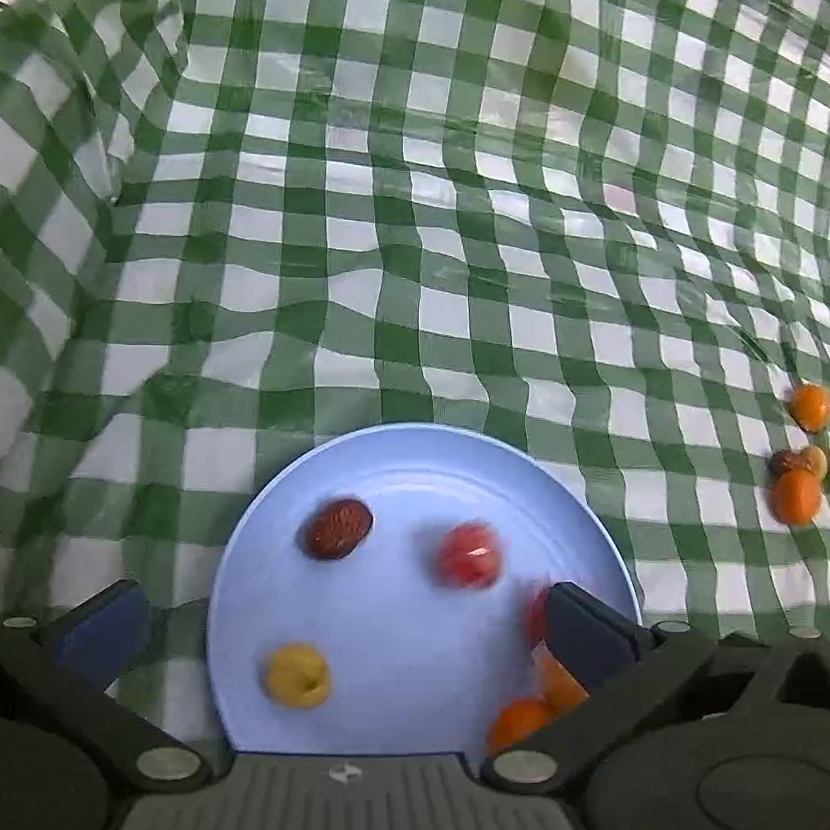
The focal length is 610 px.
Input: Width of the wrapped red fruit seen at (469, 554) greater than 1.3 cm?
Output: yes
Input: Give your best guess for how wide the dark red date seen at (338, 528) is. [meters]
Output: 0.023 m
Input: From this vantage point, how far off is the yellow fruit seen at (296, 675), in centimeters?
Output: 22.1 cm
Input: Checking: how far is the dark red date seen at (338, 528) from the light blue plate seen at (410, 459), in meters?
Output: 0.052 m
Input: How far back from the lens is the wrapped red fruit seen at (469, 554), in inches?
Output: 10.1 in
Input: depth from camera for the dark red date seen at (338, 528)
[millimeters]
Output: 257 mm
